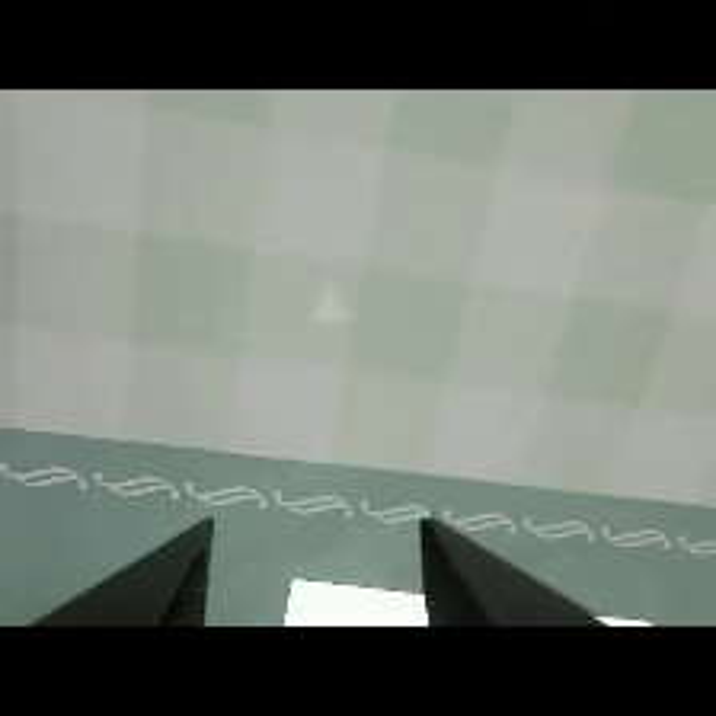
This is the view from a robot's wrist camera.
[INFO] lens-to-spot at x=385, y=413 distance: 0.289 meters
[INFO] viewer distance to the spot at x=49, y=298: 0.261 meters
[INFO] farther of the spot at x=174, y=564 and the spot at x=260, y=193: the spot at x=260, y=193
[INFO] est. distance the spot at x=260, y=193 to the spot at x=218, y=417: 0.086 meters
[INFO] depth at the spot at x=218, y=417: 0.283 meters
[INFO] the spot at x=311, y=449 depth estimate: 0.291 meters
[INFO] lens-to-spot at x=110, y=292 distance: 0.262 meters
